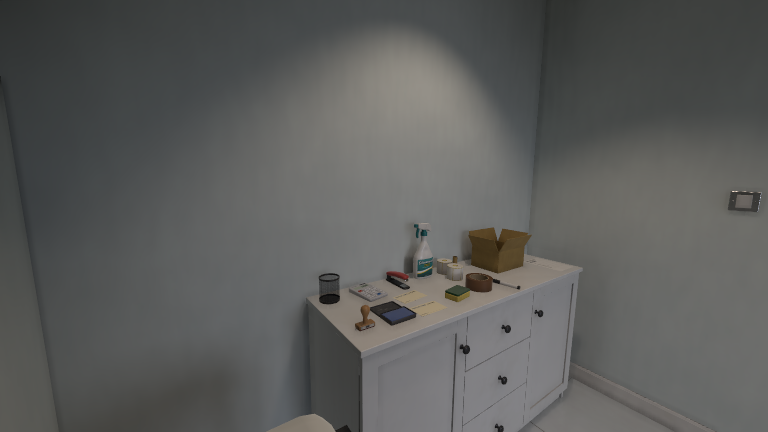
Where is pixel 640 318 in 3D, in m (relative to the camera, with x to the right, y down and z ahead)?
(1.398, 0.559, 1.612)

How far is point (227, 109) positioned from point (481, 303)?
1147 millimetres

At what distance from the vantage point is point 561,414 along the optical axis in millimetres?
1624

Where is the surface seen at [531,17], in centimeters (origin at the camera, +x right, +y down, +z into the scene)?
(91.0, -122.5, 182.5)

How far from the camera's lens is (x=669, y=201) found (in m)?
1.48

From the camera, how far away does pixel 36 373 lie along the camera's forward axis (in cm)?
74.3

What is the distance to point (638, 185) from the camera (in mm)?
1578

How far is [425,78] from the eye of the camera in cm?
141.7

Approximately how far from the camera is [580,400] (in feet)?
5.66

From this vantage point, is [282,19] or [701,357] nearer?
[282,19]

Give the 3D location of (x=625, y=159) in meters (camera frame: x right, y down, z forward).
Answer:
(1.319, -0.309, 1.616)

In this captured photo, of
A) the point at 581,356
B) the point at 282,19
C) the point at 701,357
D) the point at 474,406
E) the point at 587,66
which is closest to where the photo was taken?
the point at 282,19

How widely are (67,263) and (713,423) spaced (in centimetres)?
265.0

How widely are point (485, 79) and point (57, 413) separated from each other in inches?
84.60

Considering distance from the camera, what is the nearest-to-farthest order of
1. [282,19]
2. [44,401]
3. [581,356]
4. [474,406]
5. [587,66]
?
[44,401] < [282,19] < [474,406] < [587,66] < [581,356]

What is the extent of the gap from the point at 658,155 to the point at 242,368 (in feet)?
7.05

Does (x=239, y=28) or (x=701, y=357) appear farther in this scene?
(x=701, y=357)

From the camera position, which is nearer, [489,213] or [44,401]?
[44,401]

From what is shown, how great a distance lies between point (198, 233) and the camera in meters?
0.97

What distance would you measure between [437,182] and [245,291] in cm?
101.7

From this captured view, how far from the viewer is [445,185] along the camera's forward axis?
62.16 inches

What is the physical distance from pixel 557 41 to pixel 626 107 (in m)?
0.61

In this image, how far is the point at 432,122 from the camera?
1475mm
